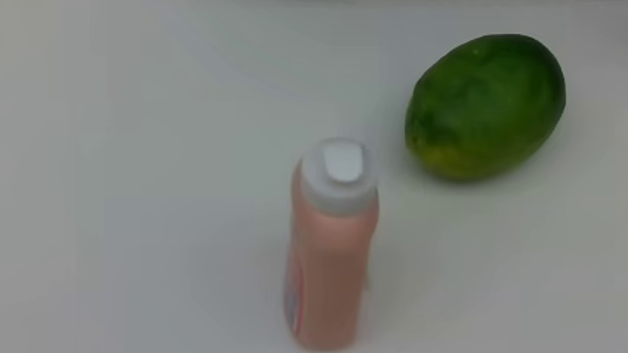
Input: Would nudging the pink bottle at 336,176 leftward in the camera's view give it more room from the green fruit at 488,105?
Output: Yes
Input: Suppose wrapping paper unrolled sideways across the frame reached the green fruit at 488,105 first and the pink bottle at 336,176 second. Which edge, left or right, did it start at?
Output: Right
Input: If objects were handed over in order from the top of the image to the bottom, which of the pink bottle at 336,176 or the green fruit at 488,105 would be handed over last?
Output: The pink bottle
